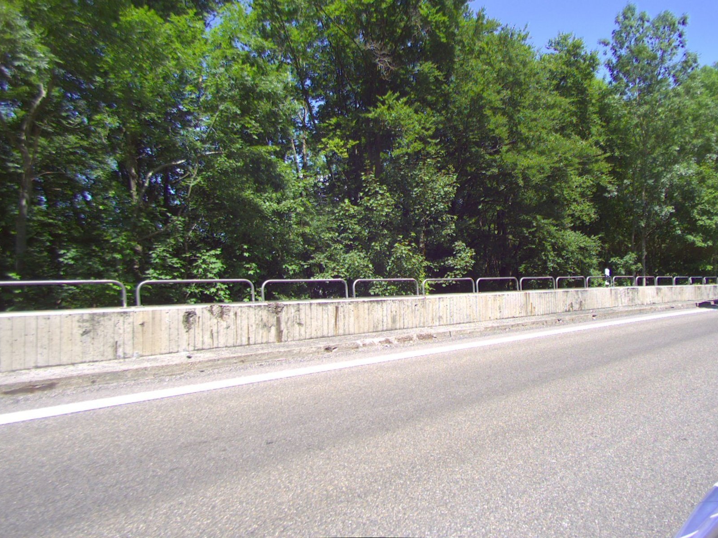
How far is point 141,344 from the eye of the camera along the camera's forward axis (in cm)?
666

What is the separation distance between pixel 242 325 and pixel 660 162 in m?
27.6

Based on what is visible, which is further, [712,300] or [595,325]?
[712,300]

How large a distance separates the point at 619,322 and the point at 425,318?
601 centimetres

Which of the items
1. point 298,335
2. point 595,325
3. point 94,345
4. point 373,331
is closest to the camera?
point 94,345

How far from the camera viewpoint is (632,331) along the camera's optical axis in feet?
34.7

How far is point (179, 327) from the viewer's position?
701 cm

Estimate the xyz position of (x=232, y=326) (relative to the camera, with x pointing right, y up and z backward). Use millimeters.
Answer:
(-2111, -917, -7507)

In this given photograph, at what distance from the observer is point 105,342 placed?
6.40 meters

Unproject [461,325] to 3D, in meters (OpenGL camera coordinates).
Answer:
(2.41, -1.27, -10.41)

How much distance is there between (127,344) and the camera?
6.54m

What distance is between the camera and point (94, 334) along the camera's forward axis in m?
6.30

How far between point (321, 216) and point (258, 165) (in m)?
5.52

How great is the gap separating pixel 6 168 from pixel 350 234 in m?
10.9

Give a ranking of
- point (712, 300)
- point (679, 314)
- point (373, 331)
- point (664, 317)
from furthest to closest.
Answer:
point (712, 300) > point (679, 314) > point (664, 317) > point (373, 331)

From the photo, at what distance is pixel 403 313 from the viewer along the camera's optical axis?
32.3 ft

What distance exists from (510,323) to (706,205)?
27.7 metres

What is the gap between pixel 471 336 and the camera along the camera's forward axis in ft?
31.5

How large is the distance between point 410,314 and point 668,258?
106ft

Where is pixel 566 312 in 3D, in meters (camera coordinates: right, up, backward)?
(6.31, -1.27, -13.34)

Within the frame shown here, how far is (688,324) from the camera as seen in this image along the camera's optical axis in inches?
459

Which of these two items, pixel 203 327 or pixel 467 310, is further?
pixel 467 310

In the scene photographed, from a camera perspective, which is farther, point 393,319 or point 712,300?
point 712,300
